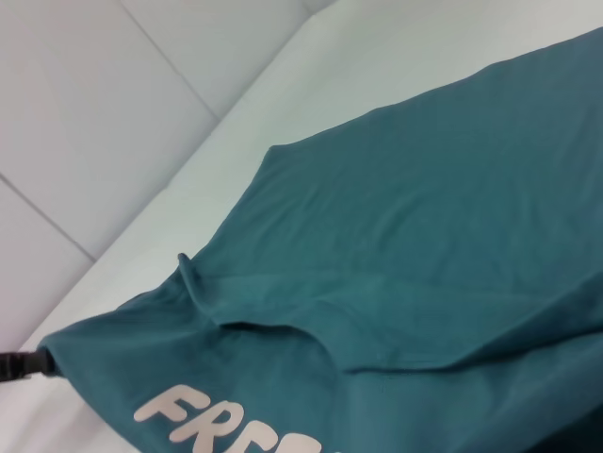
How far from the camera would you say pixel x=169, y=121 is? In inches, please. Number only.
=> 43.6
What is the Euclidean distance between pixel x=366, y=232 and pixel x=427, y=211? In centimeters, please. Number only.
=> 5.8
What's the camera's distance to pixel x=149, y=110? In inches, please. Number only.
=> 42.5
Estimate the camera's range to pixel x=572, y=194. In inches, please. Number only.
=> 13.8
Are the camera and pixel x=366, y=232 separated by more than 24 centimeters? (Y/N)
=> Y
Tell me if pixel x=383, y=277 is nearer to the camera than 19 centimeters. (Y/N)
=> N
